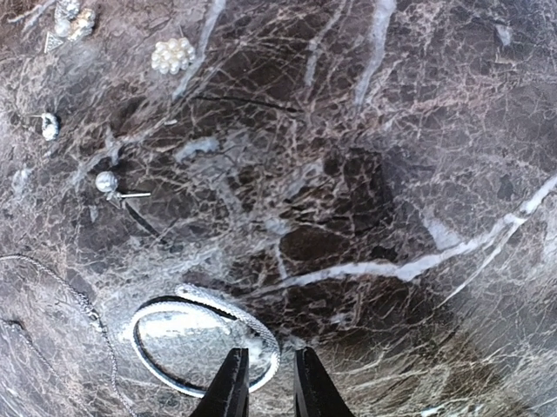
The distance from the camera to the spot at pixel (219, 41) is eight centimetres.
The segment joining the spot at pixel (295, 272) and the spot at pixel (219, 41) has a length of eight centimetres.
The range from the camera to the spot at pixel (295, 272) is ten centimetres.
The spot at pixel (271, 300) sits ten centimetres from the camera.
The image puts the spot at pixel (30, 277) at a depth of eleven centimetres.
